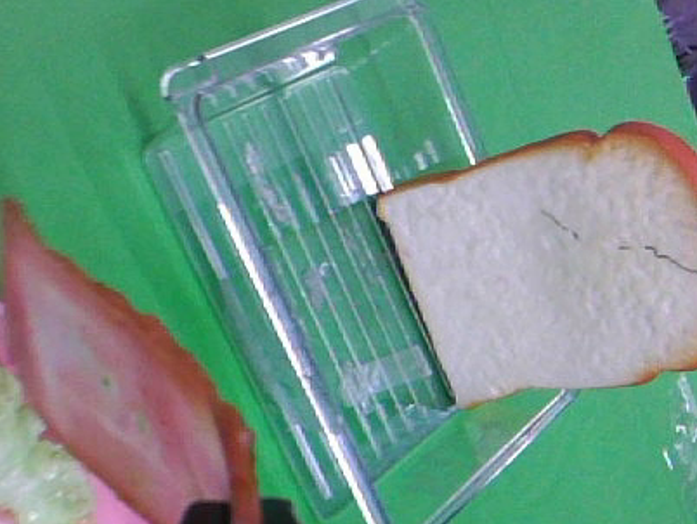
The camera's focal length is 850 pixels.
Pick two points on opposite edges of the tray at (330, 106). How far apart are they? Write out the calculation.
Actual size ≈ 19.5 cm
Edge pixels: (264, 31), (455, 514)
Apparent size = √((455 − 264)² + (514 − 31)²) = 519 px
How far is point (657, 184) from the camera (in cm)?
30.1
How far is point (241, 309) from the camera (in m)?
0.34
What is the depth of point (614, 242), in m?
0.32
